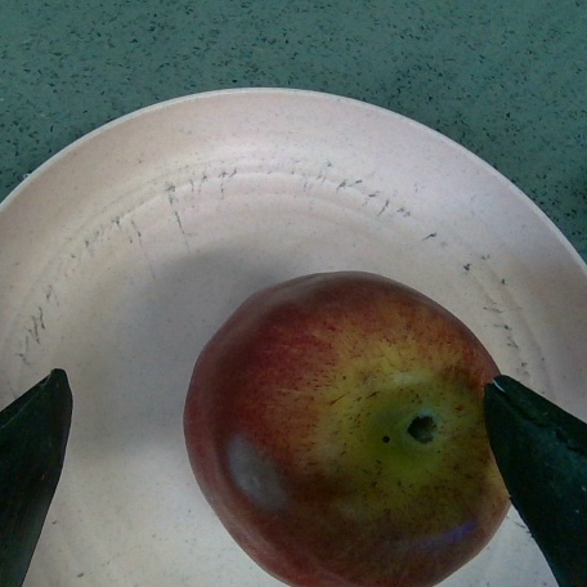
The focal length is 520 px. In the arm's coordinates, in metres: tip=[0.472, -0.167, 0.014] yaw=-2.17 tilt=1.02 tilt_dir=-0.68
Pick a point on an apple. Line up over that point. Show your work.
Apple: at (343, 461)
Going straight down, the gripper lands at: (269, 394)
Gap right in the picture ≈ 0.013 m
Gap up in the picture ≈ -0.013 m
Picture right, in the arm's axes = (cos(yaw), sin(yaw)) = (cos(-2.17), sin(-2.17)) = (-0.564, -0.826)
Picture up, in the arm's axes = (-sin(yaw), cos(yaw)) = (0.826, -0.564)
Move = gap right · picture right + gap up · picture up = 0.013 · (-0.564, -0.826) + (-0.013) · (0.826, -0.564) = (-0.018, -0.003) m
Target = tip + move = (0.472, -0.167) + (-0.018, -0.003) = (0.454, -0.170) m
Length of the move = √((-0.018)² + (-0.003)²) = 0.018 m
Lined up already (within 0.02 m)? 0.018 < 0.02, so yes
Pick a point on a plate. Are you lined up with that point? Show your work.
Plate: at (102, 274)
Going straight down, the gripper lands at: (269, 394)
Gap right in the picture ≈ -0.043 m
Gap up in the picture ≈ 0.057 m
Picture right, in the arm's axes = (cos(yaw), sin(yaw)) = (cos(-2.17), sin(-2.17)) = (-0.564, -0.826)
Picture up, in the arm's axes = (-sin(yaw), cos(yaw)) = (0.826, -0.564)
Move = gap right · picture right + gap up · picture up = -0.043 · (-0.564, -0.826) + 0.057 · (0.826, -0.564) = (0.071, 0.003) m
Target = tip + move = (0.472, -0.167) + (0.071, 0.003) = (0.543, -0.164) m
Length of the move = √(0.071² + 0.003²) = 0.071 m
Lined up (within 0.02 m)? 0.071 ≥ 0.02, so no
